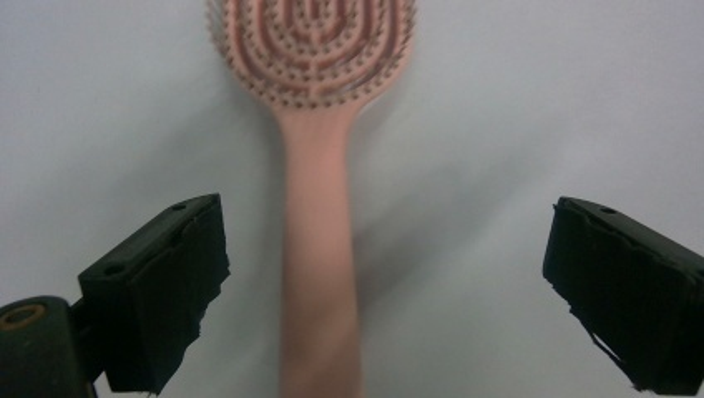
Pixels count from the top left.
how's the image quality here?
a bit soft and blurry
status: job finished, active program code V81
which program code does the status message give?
V81
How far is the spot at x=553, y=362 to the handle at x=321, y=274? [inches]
4 inches
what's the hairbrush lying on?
the brush is lying on a plain pale surface.
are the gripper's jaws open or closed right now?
the gripper is open, with its two jaws spread well apart.
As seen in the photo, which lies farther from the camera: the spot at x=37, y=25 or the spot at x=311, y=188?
The spot at x=37, y=25
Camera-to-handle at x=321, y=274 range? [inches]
5 inches
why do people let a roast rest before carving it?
resting helps the meat hold on to its juices when it's cut.
